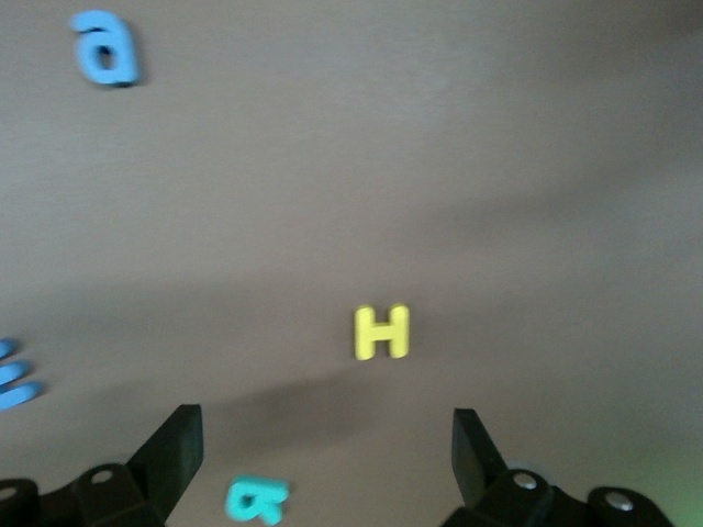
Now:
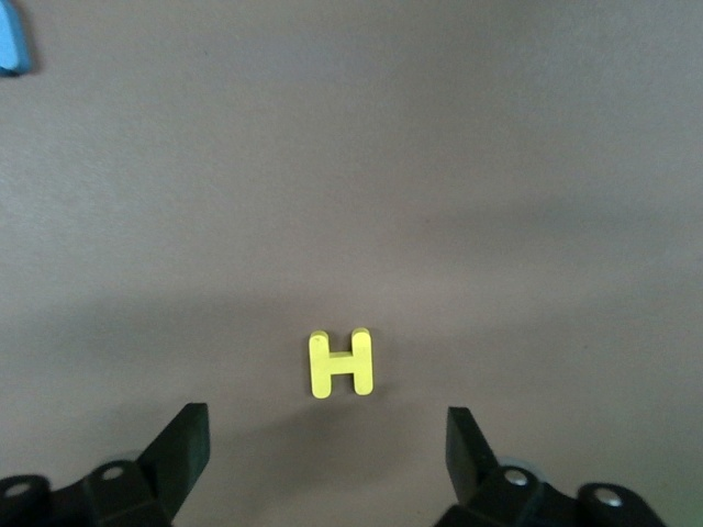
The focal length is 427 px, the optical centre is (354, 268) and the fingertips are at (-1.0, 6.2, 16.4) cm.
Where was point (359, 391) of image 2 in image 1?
[396, 354]
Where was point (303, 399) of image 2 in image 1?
[347, 360]
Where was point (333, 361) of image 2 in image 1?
[375, 330]
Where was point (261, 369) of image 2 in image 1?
[314, 335]
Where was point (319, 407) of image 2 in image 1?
[361, 368]
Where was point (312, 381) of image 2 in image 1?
[356, 346]
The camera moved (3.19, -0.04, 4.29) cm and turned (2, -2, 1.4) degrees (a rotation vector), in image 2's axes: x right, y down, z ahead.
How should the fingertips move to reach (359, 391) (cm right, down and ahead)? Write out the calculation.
Match in image 1: (396, 354)
Lens distortion: small
With the camera's turn undone = (396, 354) rotated by (-2, 2, -1.4) degrees = (414, 369)
Parallax in x = 414 − 359 = 55 px
Pixels from centre = 414 − 354 = 60 px
Depth = (focal length × move right − pixels from centre × move ahead) ÷ parallax = (427 × 3.19 − 60 × 4.29) ÷ 55 = (1362.13 − 257.4) ÷ 55 = 1104.73 ÷ 55 = 20.1 cm
Right of the camera = (x − centre x) × depth ÷ focal length = (359 − 354) × 20.1 ÷ 427 = 0.2 cm
Down from the camera = (y − centre y) × depth ÷ focal length = (391 − 268) × 20.1 ÷ 427 = 5.8 cm
Offset = (right, down, depth) − fingertips = (0.2, 5.8, 20.1) − (-1.0, 6.2, 16.4) = (1.2, -0.4, 3.7) cm
Would closing now pinch that exact spot? no
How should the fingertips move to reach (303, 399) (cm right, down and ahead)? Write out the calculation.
Match in image 1: (347, 360)
Lens distortion: small
With the camera's turn undone = (347, 360) rotated by (-2, 2, -1.4) degrees = (364, 376)
Parallax in x = 364 − 303 = 61 px
Pixels from centre = 364 − 354 = 10 px
Depth = (focal length × move right − pixels from centre × move ahead) ÷ parallax = (427 × 3.19 − 10 × 4.29) ÷ 61 = (1362.13 − 42.9) ÷ 61 = 1319.23 ÷ 61 = 21.6 cm
Right of the camera = (x − centre x) × depth ÷ focal length = (303 − 354) × 21.6 ÷ 427 = -2.6 cm
Down from the camera = (y − centre y) × depth ÷ focal length = (399 − 268) × 21.6 ÷ 427 = 6.6 cm
Offset = (right, down, depth) − fingertips = (-2.6, 6.6, 21.6) − (-1.0, 6.2, 16.4) = (-1.6, 0.4, 5.2) cm
Would closing now pinch that exact spot? no
